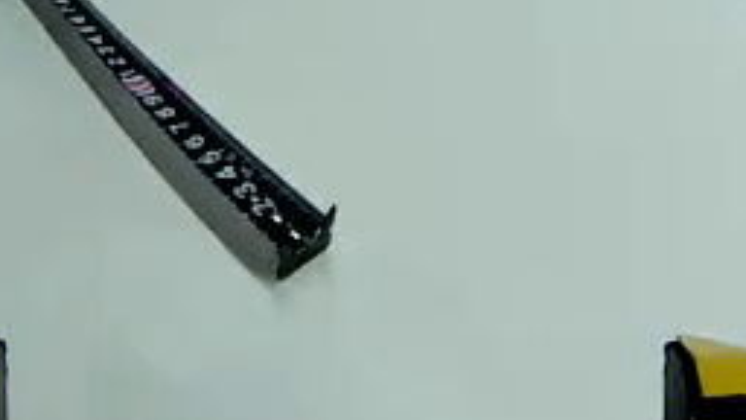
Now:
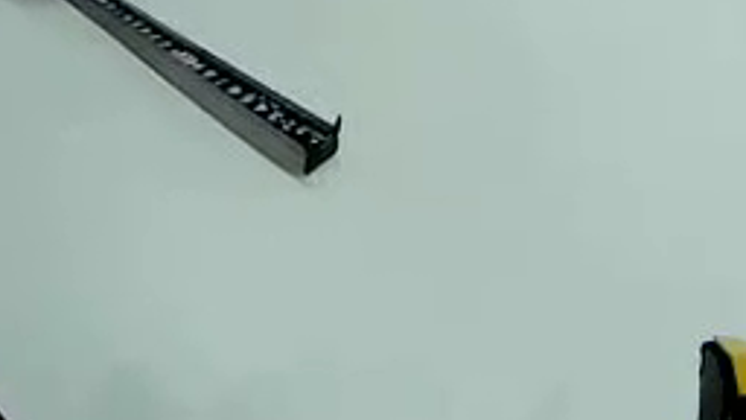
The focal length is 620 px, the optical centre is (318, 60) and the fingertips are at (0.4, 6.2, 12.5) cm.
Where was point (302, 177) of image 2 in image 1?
[274, 284]
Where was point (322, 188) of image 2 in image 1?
[298, 300]
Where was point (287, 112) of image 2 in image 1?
[262, 184]
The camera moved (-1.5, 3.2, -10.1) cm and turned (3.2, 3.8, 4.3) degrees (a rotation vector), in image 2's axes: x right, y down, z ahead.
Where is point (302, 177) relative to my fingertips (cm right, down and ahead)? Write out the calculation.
Same point in image 1: (274, 284)
Lens distortion: small
Corrected for the turn = (274, 284) rotated by (-3.2, -3.8, -4.3) degrees = (250, 330)
Parallax in y = 330 - 177 = 153 px
Pixels from centre = 330 - 60 = 270 px
Depth = (focal length · move down - pixels from centre · move ahead) / parallax = (620 · 3.2 - 270 · (-10.1)) / 153 = (1984 - (-2727)) / 153 = 4711 / 153 = 30.8 cm
Right of the camera = (x - centre x) · depth / focal length = (302 - 318) · 30.8 / 620 = -0.8 cm
Down from the camera = (y - centre y) · depth / focal length = (177 - 60) · 30.8 / 620 = 5.8 cm
Offset = (right, down, depth) - fingertips = (-0.8, 5.8, 30.8) - (0.4, 6.2, 12.5) = (-1.2, -0.4, 18.3) cm
If I closed now, would that point be between the fingertips? no
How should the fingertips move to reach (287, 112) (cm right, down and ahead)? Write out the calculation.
Same point in image 1: (262, 184)
Lens distortion: small
Corrected for the turn = (262, 184) rotated by (-3.2, -3.8, -4.3) degrees = (230, 227)
Parallax in y = 227 - 112 = 115 px
Pixels from centre = 227 - 60 = 167 px
Depth = (focal length · move down - pixels from centre · move ahead) / parallax = (620 · 3.2 - 167 · (-10.1)) / 115 = (1984 - (-1686.7)) / 115 = 3670.7 / 115 = 31.9 cm
Right of the camera = (x - centre x) · depth / focal length = (287 - 318) · 31.9 / 620 = -1.6 cm
Down from the camera = (y - centre y) · depth / focal length = (112 - 60) · 31.9 / 620 = 2.7 cm
Offset = (right, down, depth) - fingertips = (-1.6, 2.7, 31.9) - (0.4, 6.2, 12.5) = (-2.0, -3.5, 19.4) cm
If I closed now, would that point be between the fingertips? no
